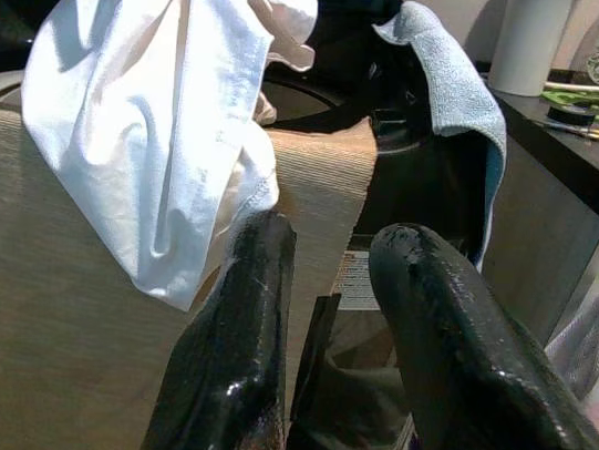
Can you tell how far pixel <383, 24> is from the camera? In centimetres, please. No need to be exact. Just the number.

47

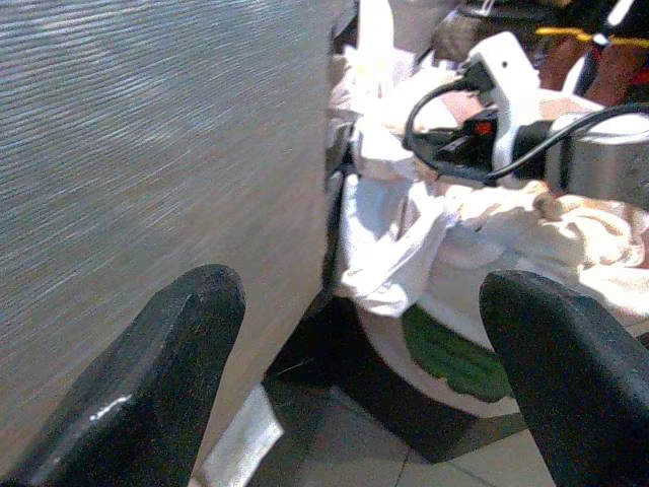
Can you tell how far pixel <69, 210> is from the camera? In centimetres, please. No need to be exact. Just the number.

12

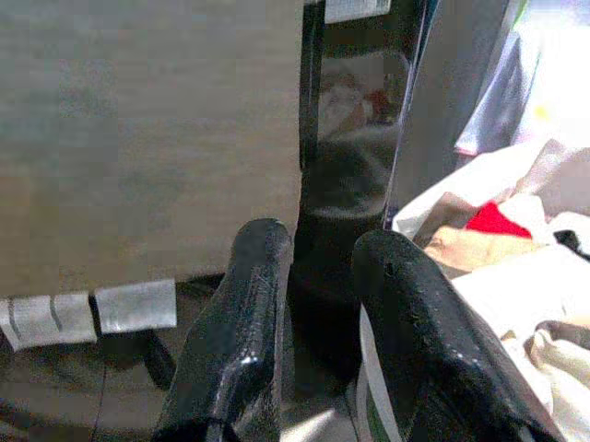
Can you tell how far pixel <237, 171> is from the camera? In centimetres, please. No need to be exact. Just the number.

31

